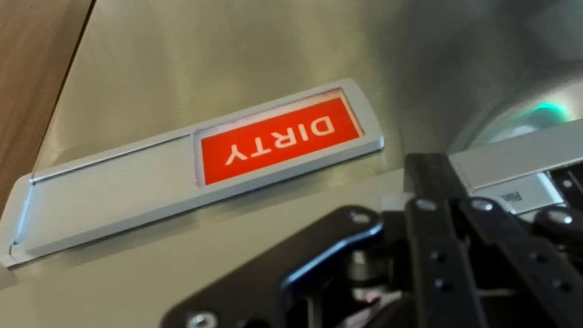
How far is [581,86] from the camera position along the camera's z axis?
0.213 metres

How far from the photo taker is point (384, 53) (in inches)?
10.44

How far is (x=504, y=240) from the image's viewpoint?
0.102m

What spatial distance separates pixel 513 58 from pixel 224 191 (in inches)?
6.45

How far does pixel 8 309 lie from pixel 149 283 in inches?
2.24

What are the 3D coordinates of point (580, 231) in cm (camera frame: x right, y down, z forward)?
(7.0, 1.6, 10.9)

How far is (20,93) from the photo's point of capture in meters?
0.344

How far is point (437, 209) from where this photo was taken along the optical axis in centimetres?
12.5

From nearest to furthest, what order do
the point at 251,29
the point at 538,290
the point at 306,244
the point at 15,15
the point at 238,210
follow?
the point at 538,290
the point at 306,244
the point at 238,210
the point at 251,29
the point at 15,15

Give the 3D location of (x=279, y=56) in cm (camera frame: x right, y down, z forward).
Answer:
(-0.7, -6.6, 28.7)

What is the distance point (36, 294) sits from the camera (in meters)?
0.197

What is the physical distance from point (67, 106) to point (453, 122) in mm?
228

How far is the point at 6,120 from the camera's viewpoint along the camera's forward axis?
0.324 meters

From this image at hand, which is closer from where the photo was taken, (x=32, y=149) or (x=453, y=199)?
(x=453, y=199)

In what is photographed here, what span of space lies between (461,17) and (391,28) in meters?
0.042

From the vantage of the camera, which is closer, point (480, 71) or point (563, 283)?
point (563, 283)

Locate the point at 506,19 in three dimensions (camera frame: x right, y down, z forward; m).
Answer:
(0.127, -0.085, 0.264)

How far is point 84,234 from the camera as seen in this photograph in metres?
0.213

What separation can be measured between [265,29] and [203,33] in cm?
4.6

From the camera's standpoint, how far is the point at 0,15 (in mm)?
440

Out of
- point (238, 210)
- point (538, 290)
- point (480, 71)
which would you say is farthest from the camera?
point (480, 71)

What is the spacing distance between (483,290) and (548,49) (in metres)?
0.184

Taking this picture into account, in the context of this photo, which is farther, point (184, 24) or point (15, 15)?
point (15, 15)
